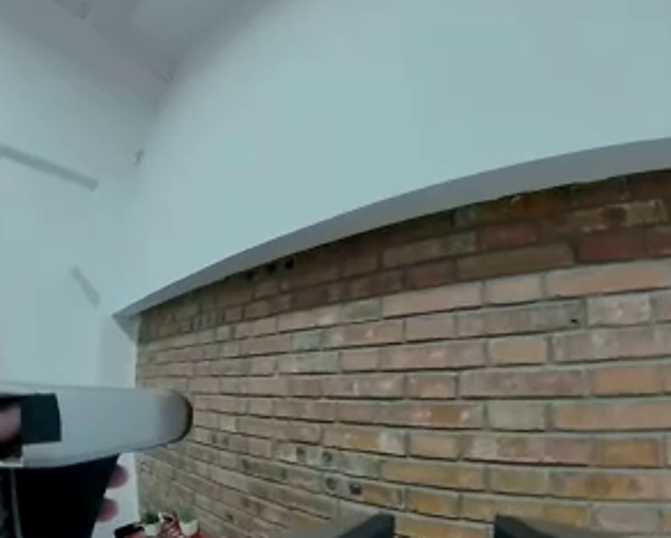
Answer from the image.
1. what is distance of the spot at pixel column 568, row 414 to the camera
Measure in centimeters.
~43.8 cm
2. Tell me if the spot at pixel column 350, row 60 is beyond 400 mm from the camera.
Yes
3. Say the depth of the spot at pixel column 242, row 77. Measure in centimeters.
~135.6 cm
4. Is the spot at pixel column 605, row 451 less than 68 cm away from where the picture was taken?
Yes
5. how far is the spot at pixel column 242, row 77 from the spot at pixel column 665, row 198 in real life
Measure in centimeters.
~143.1 cm
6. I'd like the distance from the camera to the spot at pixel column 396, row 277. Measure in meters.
~0.764 m
